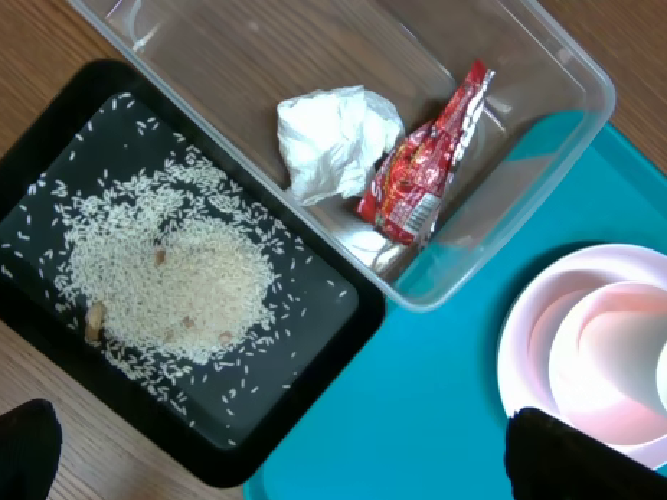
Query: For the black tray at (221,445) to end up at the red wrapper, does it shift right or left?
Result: Right
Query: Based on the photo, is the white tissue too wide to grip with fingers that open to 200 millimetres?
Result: No
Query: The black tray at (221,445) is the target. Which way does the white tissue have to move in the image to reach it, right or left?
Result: Left
